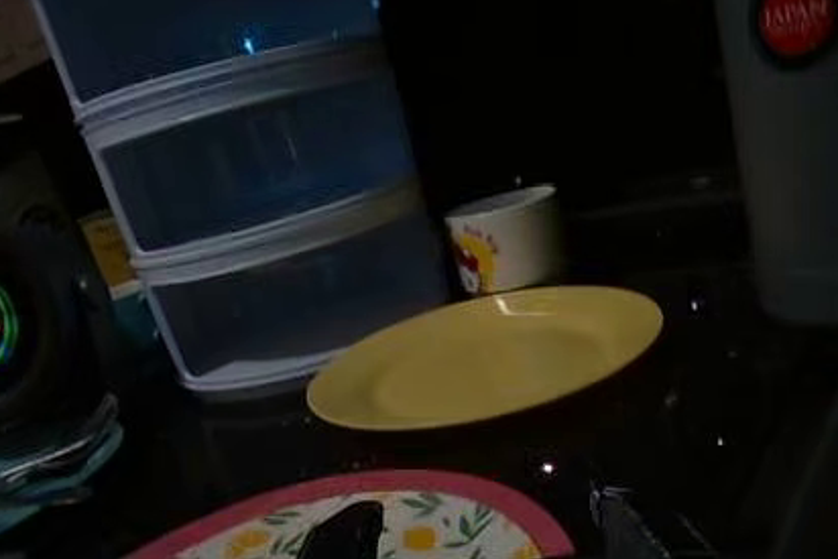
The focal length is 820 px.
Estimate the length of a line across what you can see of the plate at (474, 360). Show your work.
Actual size ≈ 21.0 cm
Edge pixels: (310, 402), (660, 314)
Apparent size = √((660 - 310)² + (402 - 314)²) = 361 px
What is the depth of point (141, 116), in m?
0.532
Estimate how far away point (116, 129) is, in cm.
54.2
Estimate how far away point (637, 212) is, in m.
0.595
